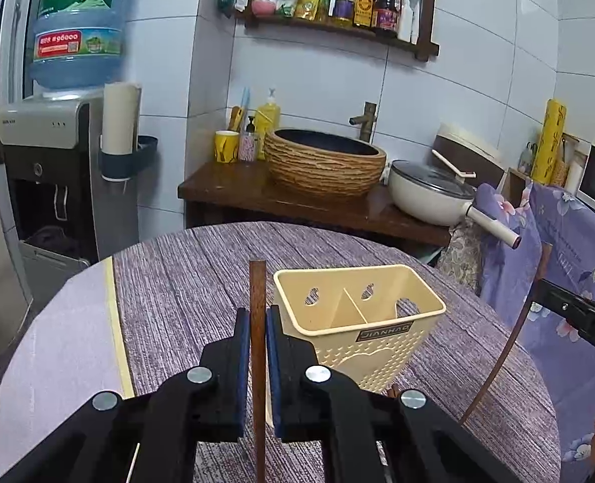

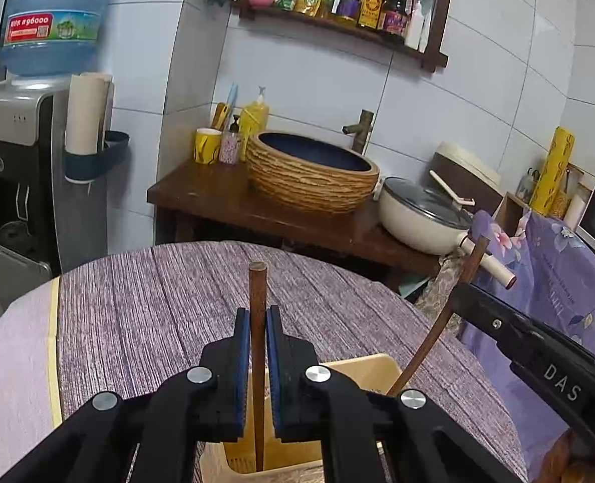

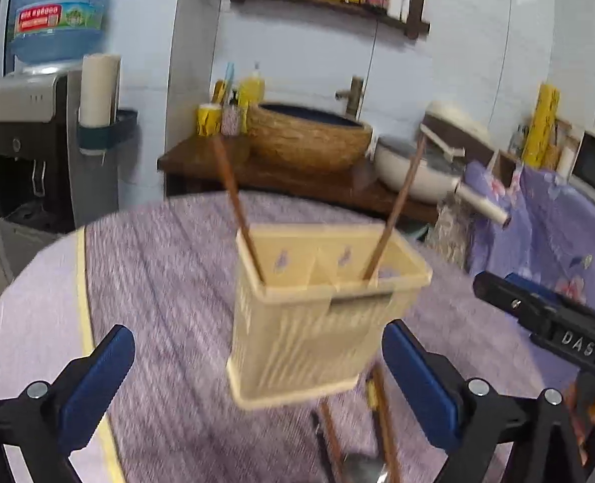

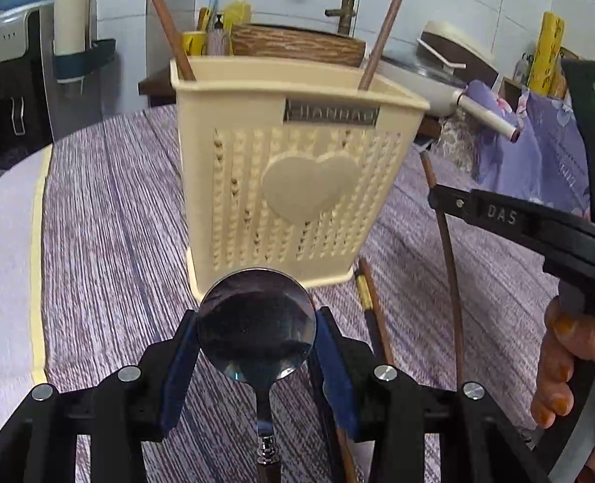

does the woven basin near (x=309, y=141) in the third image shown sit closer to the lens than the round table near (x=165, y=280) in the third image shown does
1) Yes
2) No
2
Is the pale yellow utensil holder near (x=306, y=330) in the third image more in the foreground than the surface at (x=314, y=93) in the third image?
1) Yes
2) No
1
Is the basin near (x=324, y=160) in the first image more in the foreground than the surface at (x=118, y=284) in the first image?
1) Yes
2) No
2
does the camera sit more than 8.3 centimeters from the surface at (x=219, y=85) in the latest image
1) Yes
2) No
1
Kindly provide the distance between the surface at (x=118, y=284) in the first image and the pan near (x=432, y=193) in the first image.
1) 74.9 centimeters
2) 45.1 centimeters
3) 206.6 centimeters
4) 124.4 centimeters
1
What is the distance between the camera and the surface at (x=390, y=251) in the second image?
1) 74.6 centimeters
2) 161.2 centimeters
1
